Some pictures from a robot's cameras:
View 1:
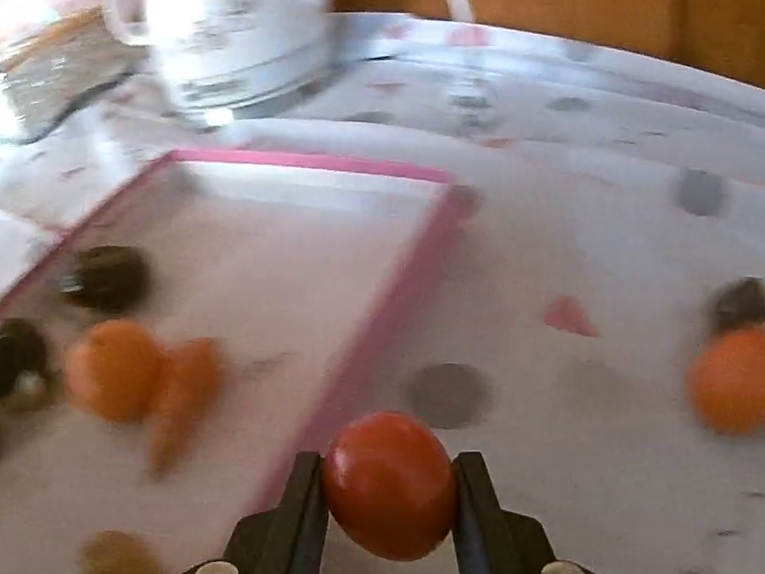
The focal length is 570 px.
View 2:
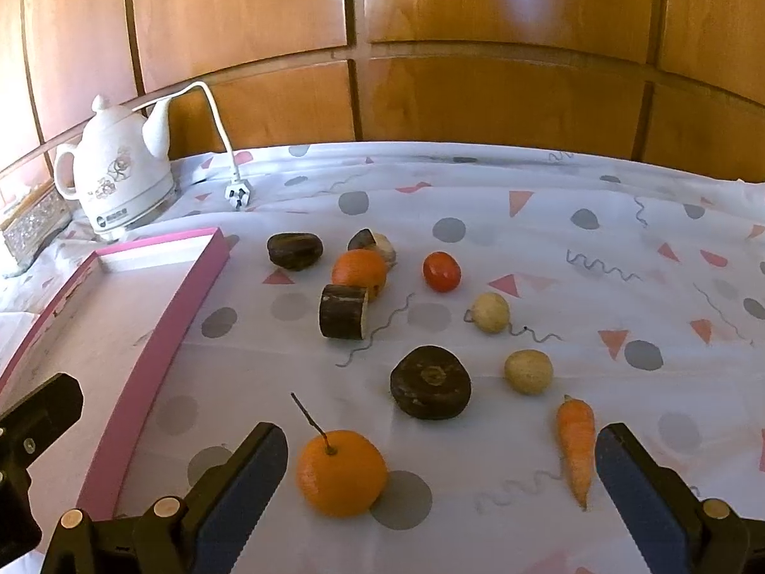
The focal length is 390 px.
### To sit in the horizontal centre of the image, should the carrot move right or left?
left

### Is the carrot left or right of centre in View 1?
left

